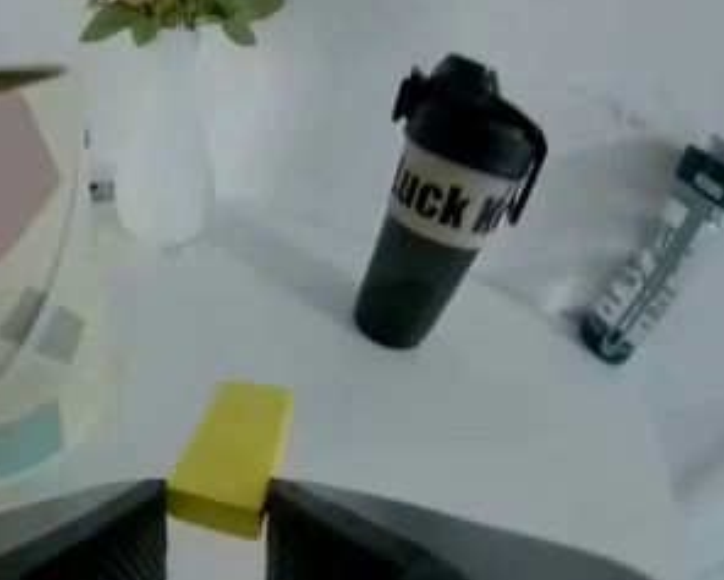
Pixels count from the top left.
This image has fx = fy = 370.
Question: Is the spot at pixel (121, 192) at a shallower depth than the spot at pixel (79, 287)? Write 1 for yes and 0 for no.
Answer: 0

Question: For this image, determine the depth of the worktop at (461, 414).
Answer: 294 millimetres

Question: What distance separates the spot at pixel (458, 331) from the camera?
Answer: 382 millimetres

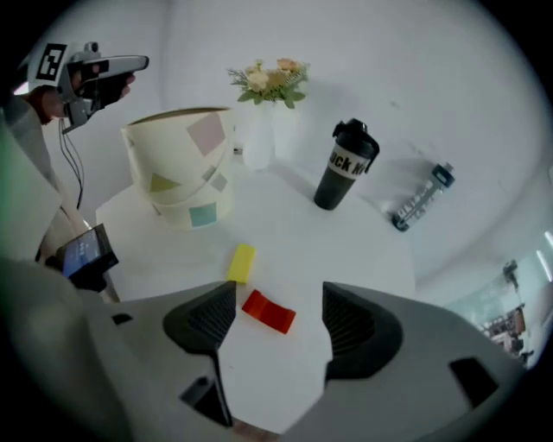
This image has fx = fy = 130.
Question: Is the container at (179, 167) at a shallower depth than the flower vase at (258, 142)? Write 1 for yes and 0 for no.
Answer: 1

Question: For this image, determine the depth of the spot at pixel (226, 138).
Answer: 161 millimetres

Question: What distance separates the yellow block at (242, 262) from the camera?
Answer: 188 millimetres

